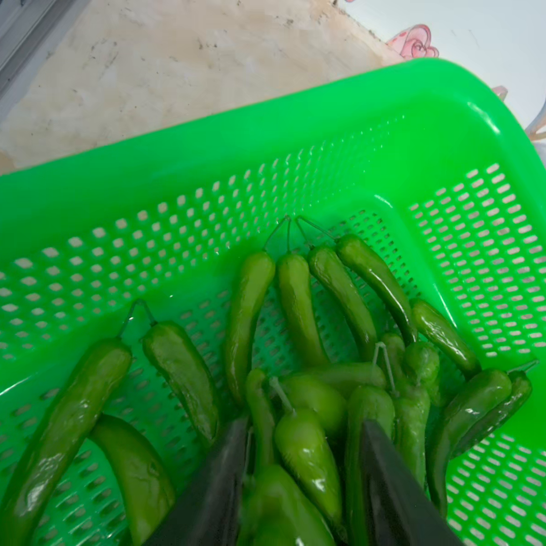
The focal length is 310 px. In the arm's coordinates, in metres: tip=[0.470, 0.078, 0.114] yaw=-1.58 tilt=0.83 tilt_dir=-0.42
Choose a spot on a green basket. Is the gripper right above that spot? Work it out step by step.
Green basket: pixel (297, 142)
Going straight down, the gripper lands at: (270, 419)
Offset right in the image ≈ 0.002 m
Offset up in the image ≈ 0.109 m
Image right, in the arm's axes = (cos(yaw), sin(yaw)) = (cos(-1.58), sin(-1.58)) = (-0.009, -1.000)
Image up, in the arm's axes = (-sin(yaw), cos(yaw)) = (1.000, -0.009)
Move = offset right × image right + offset up × image up = 0.002 × (-0.009, -1.000) + 0.109 × (1.000, -0.009) = (0.109, -0.003) m
Target = tip + move = (0.470, 0.078) + (0.109, -0.003) = (0.579, 0.075) m
Length of the move = √(0.109² + (-0.003)²) = 0.109 m
Lined up (within 0.02 m)? 0.109 ≥ 0.02, so no
